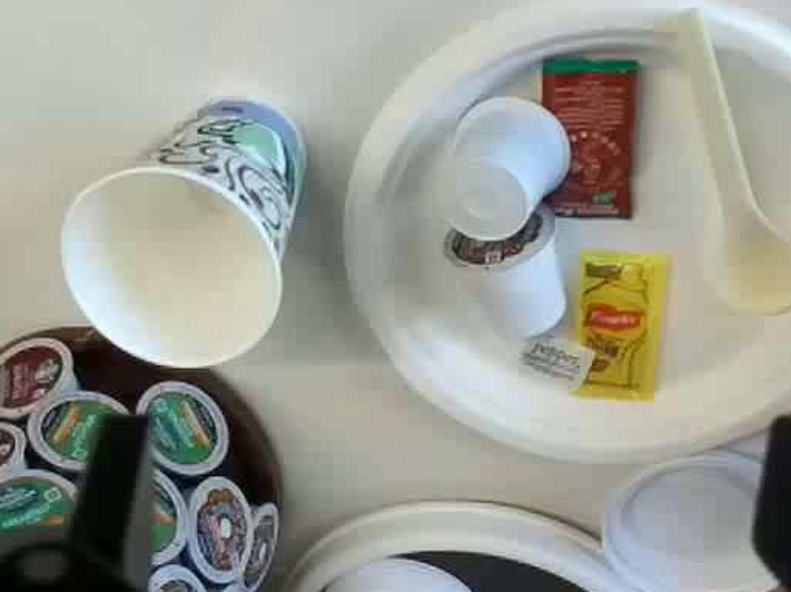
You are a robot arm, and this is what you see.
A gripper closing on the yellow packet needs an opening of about 3.7 centimeters.
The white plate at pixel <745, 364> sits 51.2 centimeters from the camera.
